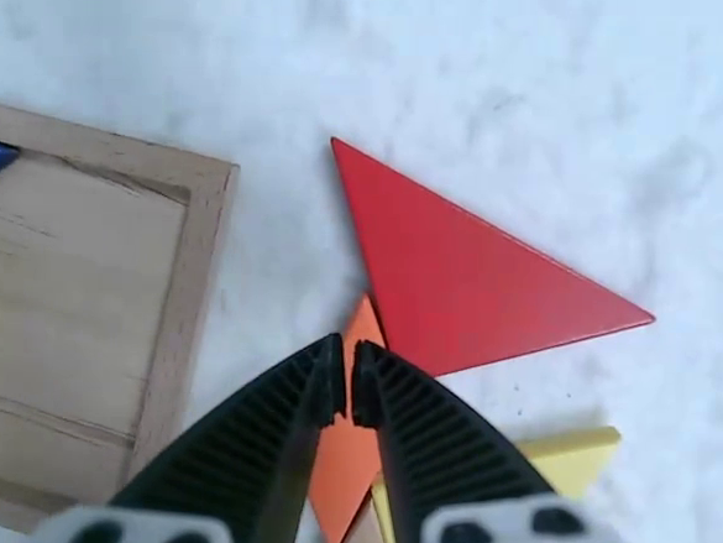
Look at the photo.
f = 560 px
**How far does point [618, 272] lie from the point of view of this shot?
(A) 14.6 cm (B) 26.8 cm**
A

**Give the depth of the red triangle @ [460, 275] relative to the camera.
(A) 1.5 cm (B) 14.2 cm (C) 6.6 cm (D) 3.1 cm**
B

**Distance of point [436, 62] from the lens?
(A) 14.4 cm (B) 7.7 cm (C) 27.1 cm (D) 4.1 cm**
A

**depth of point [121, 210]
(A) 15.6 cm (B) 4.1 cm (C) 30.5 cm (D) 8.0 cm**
A

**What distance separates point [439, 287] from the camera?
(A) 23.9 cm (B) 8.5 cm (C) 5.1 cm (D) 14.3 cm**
D

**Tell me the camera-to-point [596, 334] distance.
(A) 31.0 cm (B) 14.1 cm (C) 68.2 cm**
B

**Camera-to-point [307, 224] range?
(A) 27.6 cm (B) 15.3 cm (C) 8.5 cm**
B

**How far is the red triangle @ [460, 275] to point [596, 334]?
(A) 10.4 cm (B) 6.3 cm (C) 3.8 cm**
C

